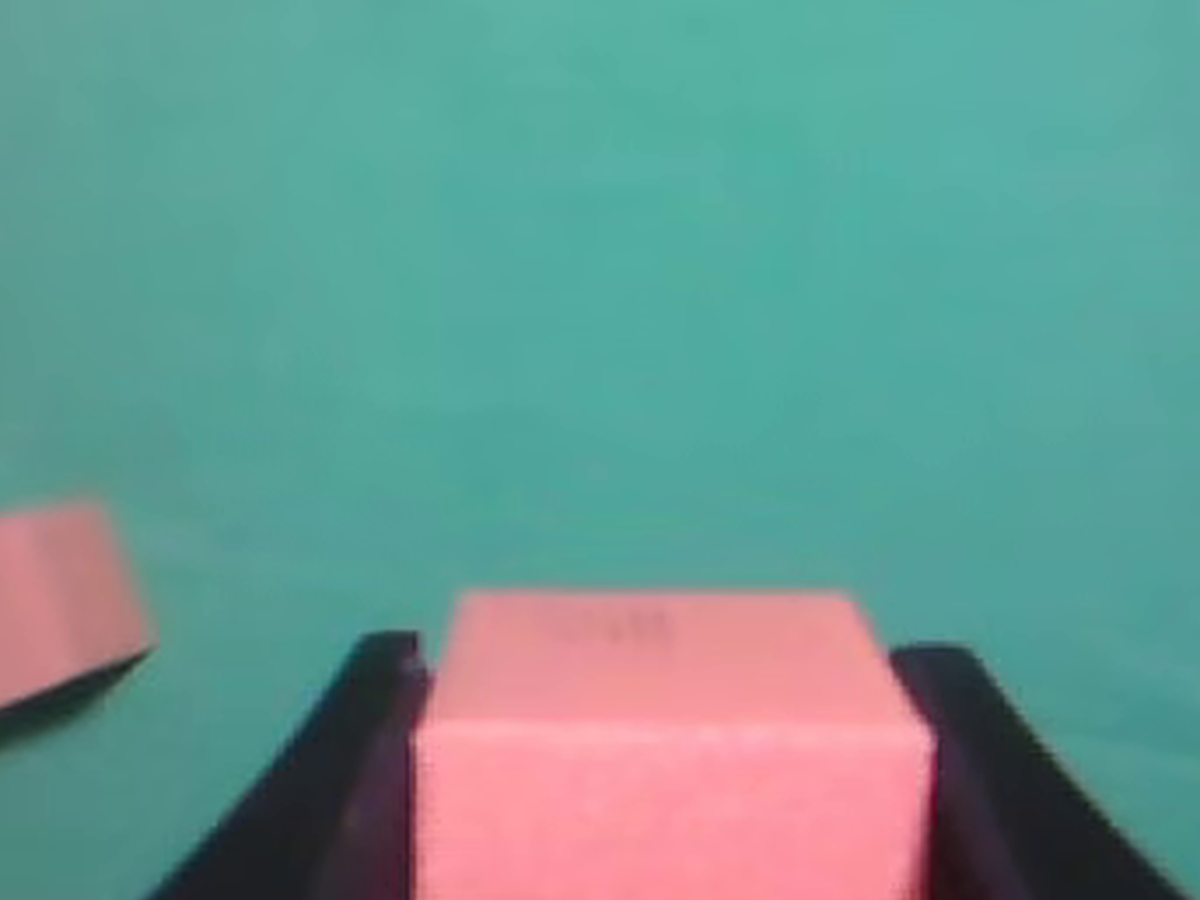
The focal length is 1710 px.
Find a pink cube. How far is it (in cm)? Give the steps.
Pixel: (669, 786)
Opposite edges: (418, 877), (921, 877)
Size in the image = 921 - 418 = 503 px
Actual size ≈ 2.8 cm
Depth = focal length · actual size / size in the image = 1710 · 2.8 / 503 = 9.5 cm
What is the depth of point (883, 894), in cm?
9.9
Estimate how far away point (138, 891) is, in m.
0.310
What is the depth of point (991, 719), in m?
0.102
